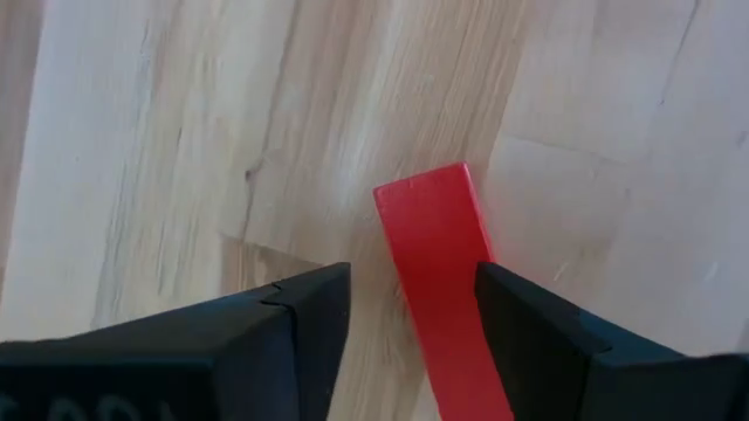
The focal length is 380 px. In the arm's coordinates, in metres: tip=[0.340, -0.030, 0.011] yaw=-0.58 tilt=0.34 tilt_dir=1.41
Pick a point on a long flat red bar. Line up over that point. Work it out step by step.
Long flat red bar: pixel (445, 281)
Where the gripper would land: (414, 278)
Gap right in the image ≈ 0.009 m
Gap up in the image ≈ 0.000 m
Image right, in the arm's axes = (cos(yaw), sin(yaw)) = (cos(-0.58), sin(-0.58)) = (0.836, -0.548)
Image up, in the arm's axes = (-sin(yaw), cos(yaw)) = (0.548, 0.836)
Move = gap right × image right + gap up × image up = 0.009 × (0.836, -0.548) + 0.000 × (0.548, 0.836) = (0.008, -0.005) m
Goal = tip + move = (0.340, -0.030) + (0.008, -0.005) = (0.348, -0.035) m
Length of the move = √(0.008² + (-0.005)²) = 0.009 m
Lined up already (within 0.02 m)? 0.009 < 0.02, so yes
